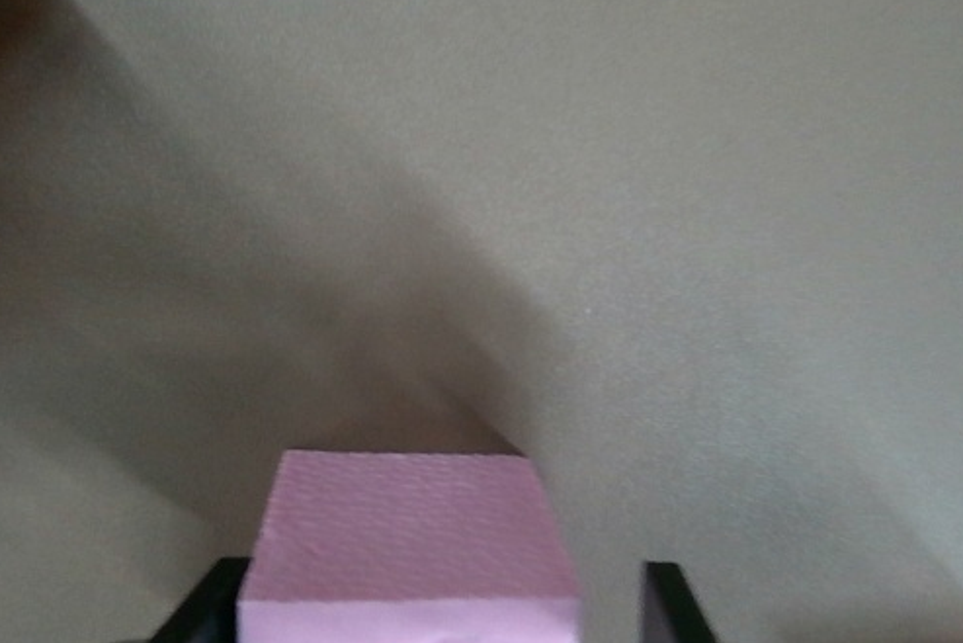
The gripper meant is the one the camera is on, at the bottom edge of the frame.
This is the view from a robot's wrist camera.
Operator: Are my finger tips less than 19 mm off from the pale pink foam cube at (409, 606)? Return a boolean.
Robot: false
